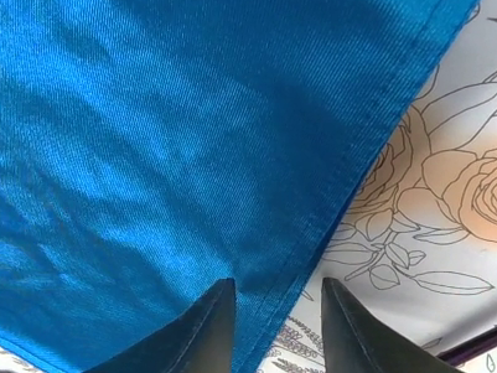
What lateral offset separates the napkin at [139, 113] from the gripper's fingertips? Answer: Close to 3.8 centimeters to the left.
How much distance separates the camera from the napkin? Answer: It's about 13.5 centimeters away.
